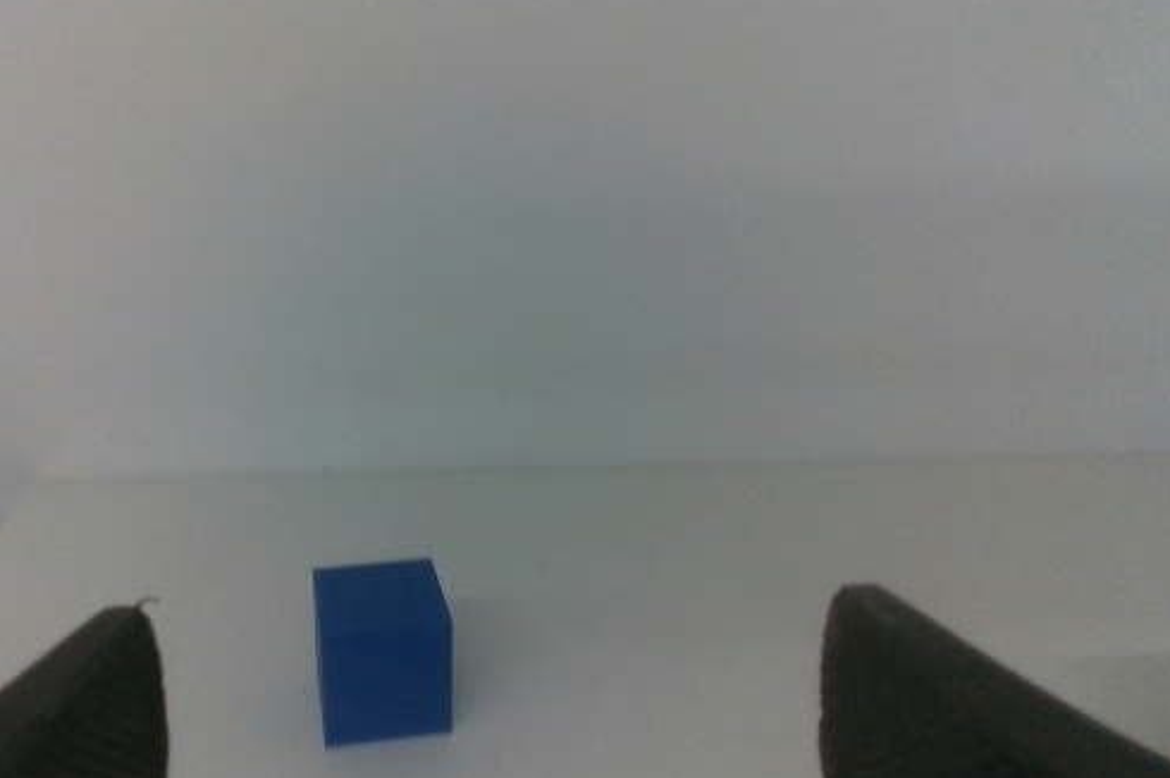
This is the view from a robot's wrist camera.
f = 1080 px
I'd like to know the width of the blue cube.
4.9 cm
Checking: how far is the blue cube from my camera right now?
42.2 cm
